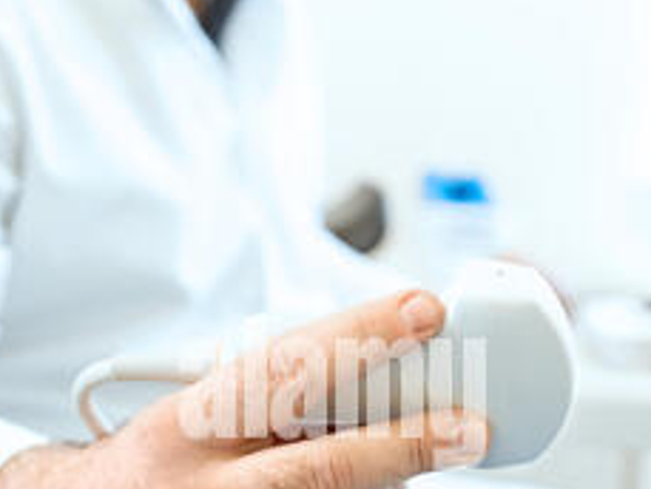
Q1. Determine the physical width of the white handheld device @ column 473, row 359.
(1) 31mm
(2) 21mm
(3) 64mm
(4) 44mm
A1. 3

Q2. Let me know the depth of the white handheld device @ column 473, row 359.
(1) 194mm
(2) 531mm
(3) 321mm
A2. 2

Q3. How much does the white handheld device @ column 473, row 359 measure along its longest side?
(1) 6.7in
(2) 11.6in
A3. 1

